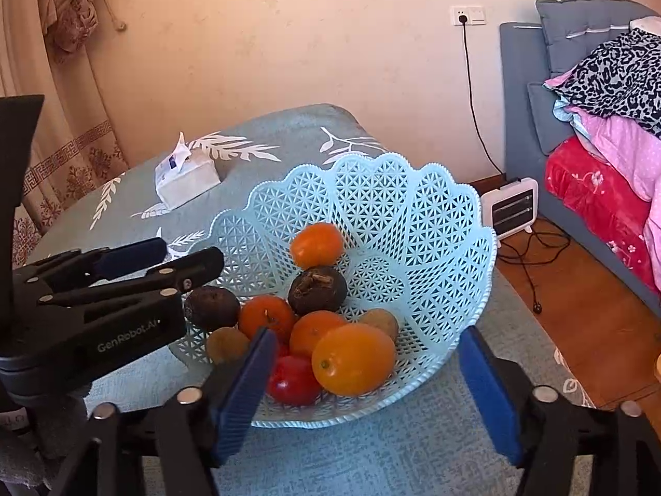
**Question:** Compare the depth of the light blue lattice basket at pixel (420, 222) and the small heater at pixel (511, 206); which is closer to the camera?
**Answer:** light blue lattice basket

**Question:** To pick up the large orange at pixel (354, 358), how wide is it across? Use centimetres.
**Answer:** 4.0

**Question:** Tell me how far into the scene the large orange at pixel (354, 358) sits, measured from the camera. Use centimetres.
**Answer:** 13.6

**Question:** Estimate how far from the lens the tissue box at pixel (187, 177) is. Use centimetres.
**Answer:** 39.8

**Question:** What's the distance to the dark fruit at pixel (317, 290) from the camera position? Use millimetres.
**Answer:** 206

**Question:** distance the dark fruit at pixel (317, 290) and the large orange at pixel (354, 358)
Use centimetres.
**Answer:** 7.8

